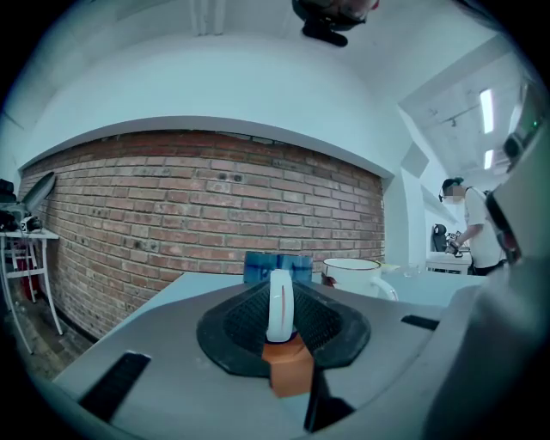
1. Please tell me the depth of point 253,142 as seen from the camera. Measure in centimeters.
It's about 60.3cm away.
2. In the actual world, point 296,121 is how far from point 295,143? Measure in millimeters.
That's roughly 106mm.
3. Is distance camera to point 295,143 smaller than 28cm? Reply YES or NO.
NO
